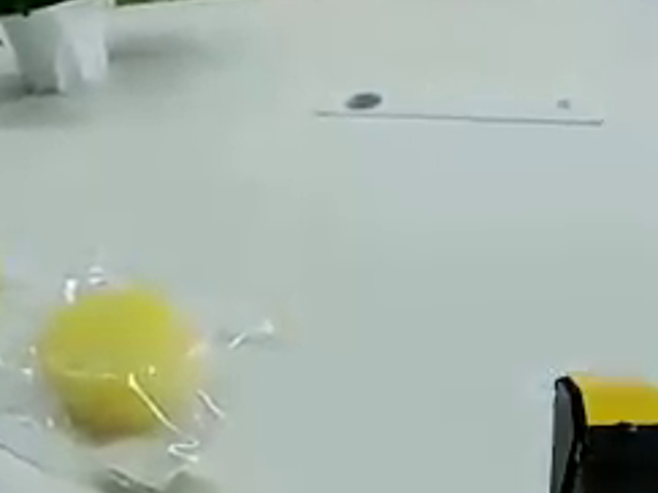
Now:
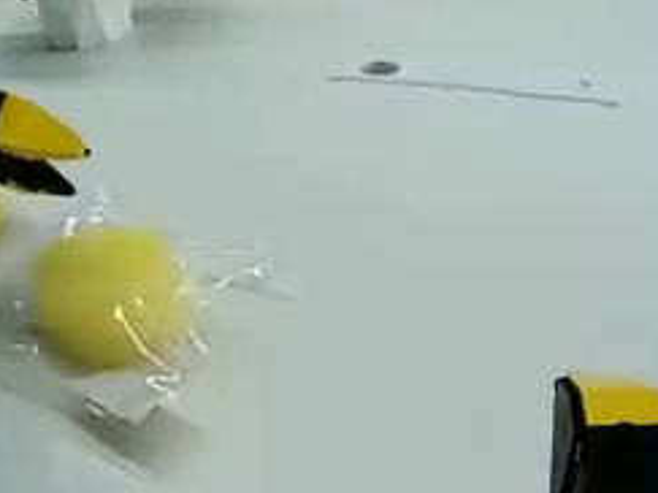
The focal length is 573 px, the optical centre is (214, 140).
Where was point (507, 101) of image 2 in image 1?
[492, 128]
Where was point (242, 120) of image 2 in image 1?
[230, 164]
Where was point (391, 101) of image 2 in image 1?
[376, 134]
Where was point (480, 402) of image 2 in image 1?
[492, 440]
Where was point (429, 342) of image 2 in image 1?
[437, 385]
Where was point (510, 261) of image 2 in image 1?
[509, 297]
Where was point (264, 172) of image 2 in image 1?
[257, 218]
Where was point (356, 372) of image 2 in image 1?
[369, 421]
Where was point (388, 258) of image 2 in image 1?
[390, 303]
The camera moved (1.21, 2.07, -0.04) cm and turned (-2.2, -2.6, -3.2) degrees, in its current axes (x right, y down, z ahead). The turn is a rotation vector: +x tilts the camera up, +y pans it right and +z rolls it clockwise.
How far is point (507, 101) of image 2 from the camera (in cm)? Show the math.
Same point in image 1: (492, 128)
Lens distortion: too large to triangulate
Estimated depth ≈ 47.4 cm
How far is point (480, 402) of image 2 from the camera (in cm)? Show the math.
Same point in image 1: (492, 440)
Lens distortion: too large to triangulate
Estimated depth ≈ 20.9 cm
